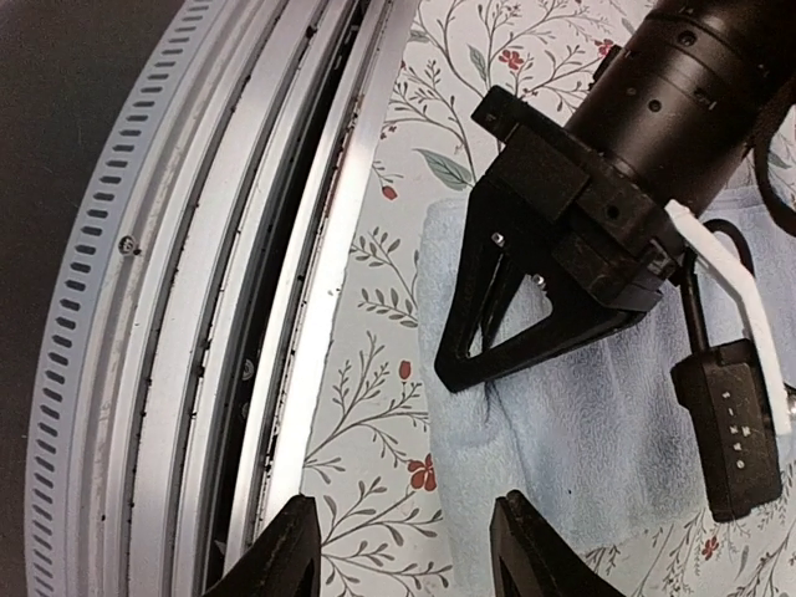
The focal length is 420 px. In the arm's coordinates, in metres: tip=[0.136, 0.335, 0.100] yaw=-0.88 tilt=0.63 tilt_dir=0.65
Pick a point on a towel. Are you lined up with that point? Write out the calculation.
Towel: at (585, 437)
Spot straight below the gripper: (399, 449)
Offset right in the picture ≈ 0.087 m
Offset up in the picture ≈ 0.001 m
Picture right, in the arm's axes = (cos(yaw), sin(yaw)) = (cos(-0.88), sin(-0.88)) = (0.637, -0.771)
Picture up, in the arm's axes = (-sin(yaw), cos(yaw)) = (0.771, 0.637)
Move = offset right · picture right + offset up · picture up = 0.087 · (0.637, -0.771) + 0.001 · (0.771, 0.637) = (0.056, -0.066) m
Target = tip + move = (0.136, 0.335) + (0.056, -0.066) = (0.192, 0.269) m
Length of the move = √(0.056² + (-0.066)²) = 0.087 m
Lined up (within 0.02 m)? 0.087 ≥ 0.02, so no
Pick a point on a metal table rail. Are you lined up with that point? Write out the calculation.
Metal table rail: at (187, 323)
Spot straight below the gripper: (399, 449)
Offset right in the picture ≈ -0.106 m
Offset up in the picture ≈ 0.060 m
Picture right, in the arm's axes = (cos(yaw), sin(yaw)) = (cos(-0.88), sin(-0.88)) = (0.637, -0.771)
Picture up, in the arm's axes = (-sin(yaw), cos(yaw)) = (0.771, 0.637)
Move = offset right · picture right + offset up · picture up = -0.106 · (0.637, -0.771) + 0.060 · (0.771, 0.637) = (-0.021, 0.120) m
Target = tip + move = (0.136, 0.335) + (-0.021, 0.120) = (0.115, 0.455) m
Length of the move = √((-0.021)² + 0.120²) = 0.122 m
Lined up (within 0.02 m)? 0.122 ≥ 0.02, so no
